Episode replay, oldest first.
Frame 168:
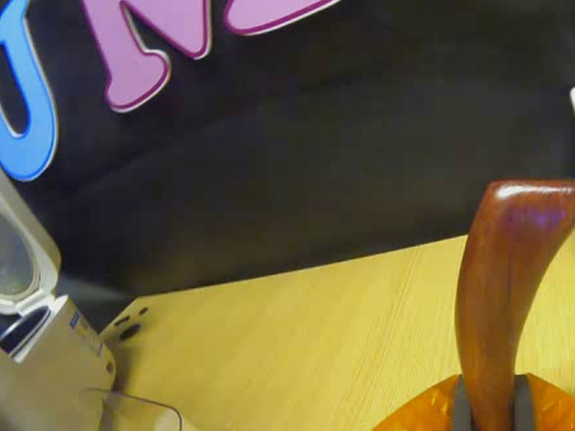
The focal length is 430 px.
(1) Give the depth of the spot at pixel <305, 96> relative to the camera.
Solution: roughly 43.8 cm
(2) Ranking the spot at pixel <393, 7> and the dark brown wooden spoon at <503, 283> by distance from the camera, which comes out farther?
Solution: the spot at pixel <393, 7>
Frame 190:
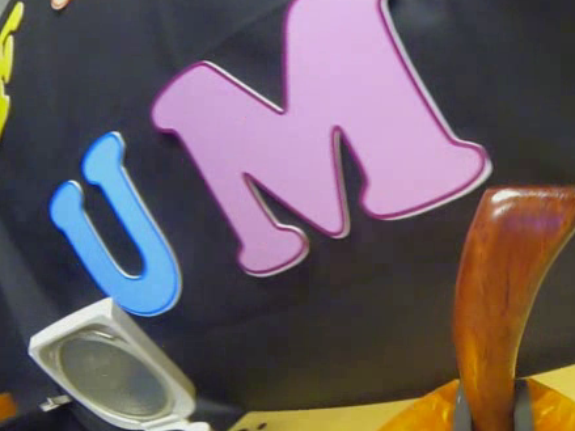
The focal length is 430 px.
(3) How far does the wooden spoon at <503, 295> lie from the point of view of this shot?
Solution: roughly 9.3 cm
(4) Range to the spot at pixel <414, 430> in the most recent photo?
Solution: roughly 10.3 cm
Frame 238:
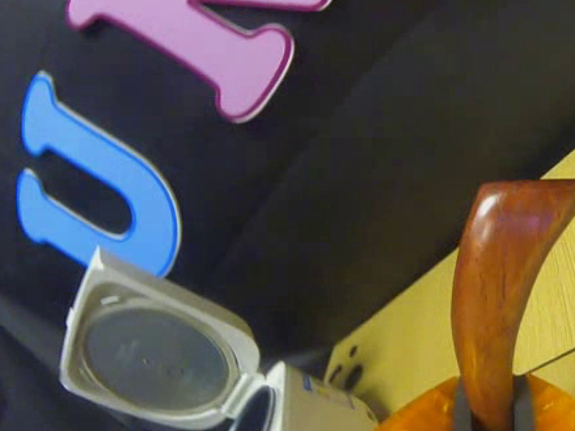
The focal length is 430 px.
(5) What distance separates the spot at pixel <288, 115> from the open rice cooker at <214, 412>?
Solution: roughly 41.9 cm
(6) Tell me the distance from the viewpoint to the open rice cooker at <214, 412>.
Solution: roughly 49.5 cm
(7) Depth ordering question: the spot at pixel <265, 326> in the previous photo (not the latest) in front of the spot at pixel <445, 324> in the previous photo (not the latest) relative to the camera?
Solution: no
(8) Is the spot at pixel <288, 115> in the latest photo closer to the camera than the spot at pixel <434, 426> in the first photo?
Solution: no
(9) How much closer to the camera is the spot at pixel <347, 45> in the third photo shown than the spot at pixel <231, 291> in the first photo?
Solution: 32.7 cm
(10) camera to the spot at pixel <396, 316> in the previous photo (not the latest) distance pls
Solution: roughly 53.5 cm
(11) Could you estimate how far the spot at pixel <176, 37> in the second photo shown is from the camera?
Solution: roughly 50.7 cm
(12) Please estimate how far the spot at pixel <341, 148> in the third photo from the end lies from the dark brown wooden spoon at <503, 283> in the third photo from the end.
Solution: roughly 39.8 cm
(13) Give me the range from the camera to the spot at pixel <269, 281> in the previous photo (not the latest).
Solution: roughly 58.4 cm
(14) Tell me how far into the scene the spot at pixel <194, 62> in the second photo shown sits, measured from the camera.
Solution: roughly 50.1 cm
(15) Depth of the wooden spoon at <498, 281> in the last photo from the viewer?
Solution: roughly 9.2 cm
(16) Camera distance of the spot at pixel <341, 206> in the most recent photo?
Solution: roughly 51.8 cm
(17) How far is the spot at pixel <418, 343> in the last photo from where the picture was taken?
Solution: roughly 51.3 cm
